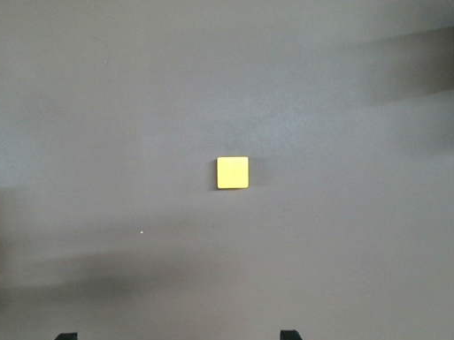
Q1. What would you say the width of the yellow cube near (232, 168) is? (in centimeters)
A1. Just about 5.0 centimeters.

